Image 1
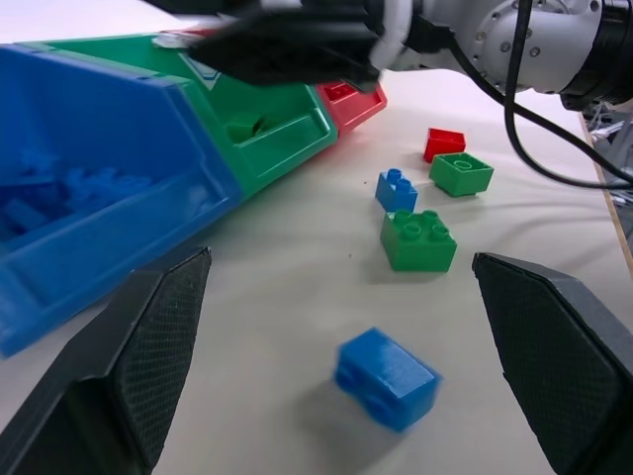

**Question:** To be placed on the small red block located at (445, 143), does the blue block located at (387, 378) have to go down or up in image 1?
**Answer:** Up.

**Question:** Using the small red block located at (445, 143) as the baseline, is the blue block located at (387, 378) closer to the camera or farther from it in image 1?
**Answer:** Closer.

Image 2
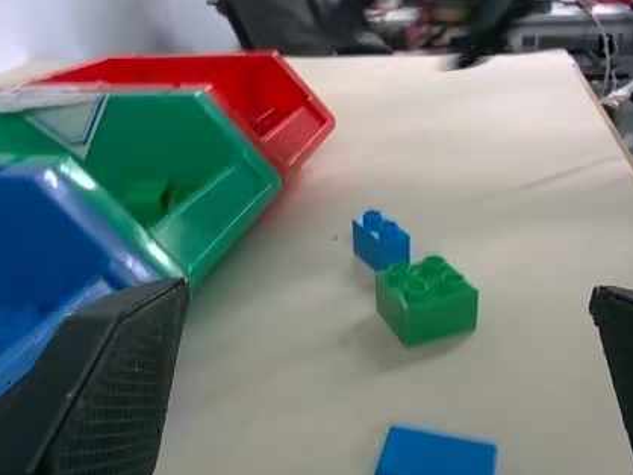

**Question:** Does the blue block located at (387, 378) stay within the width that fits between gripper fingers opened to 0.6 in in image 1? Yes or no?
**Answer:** No.

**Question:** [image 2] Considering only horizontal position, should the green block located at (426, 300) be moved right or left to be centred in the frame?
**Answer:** Left.

